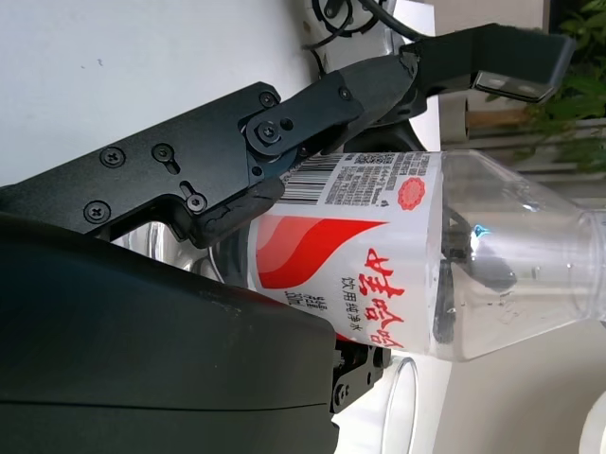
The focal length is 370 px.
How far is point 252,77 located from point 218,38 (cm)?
2.8 cm
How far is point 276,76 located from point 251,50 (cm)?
2.4 cm
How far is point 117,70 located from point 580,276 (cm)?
15.9 cm
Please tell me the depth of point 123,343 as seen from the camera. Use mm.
52 mm
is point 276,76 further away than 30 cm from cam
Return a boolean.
false
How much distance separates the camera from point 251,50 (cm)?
19.9 cm
